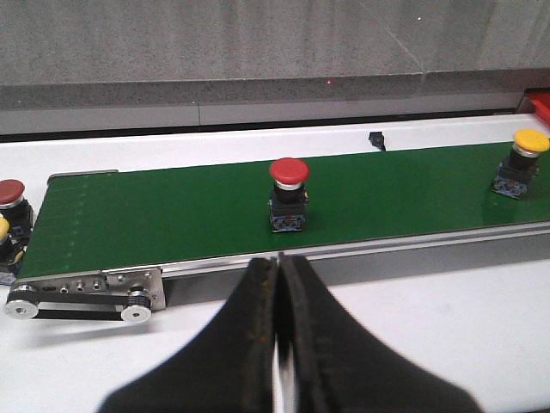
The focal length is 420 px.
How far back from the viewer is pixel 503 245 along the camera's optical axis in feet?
1.732

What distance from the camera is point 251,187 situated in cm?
49.4

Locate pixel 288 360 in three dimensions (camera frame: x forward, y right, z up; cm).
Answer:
(10.6, 0.3, -4.3)

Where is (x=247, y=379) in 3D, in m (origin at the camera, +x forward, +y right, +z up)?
(0.063, -0.004, -0.028)

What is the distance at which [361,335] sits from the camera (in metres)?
0.078

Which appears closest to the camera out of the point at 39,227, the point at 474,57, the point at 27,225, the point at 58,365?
the point at 58,365

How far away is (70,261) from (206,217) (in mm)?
137

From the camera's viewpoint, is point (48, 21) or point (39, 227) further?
point (48, 21)

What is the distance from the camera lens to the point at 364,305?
45.9 centimetres

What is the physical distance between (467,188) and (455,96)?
30.2cm

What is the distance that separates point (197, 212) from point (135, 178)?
96 millimetres

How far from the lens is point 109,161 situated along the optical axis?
63.0 centimetres

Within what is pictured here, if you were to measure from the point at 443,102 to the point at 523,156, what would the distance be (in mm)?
313

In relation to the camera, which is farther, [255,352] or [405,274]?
[405,274]

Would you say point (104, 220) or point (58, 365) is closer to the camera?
point (58, 365)

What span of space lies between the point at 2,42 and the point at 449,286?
0.771 metres

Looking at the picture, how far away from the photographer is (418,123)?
749 mm

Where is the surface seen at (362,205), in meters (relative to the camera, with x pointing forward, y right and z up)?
(0.475, 0.097, -0.020)

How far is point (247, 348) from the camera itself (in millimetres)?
72

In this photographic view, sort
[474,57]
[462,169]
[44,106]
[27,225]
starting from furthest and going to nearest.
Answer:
1. [474,57]
2. [44,106]
3. [462,169]
4. [27,225]

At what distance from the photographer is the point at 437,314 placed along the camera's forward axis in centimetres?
45.3

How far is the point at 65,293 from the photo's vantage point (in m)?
0.383

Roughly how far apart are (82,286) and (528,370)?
43.0 cm
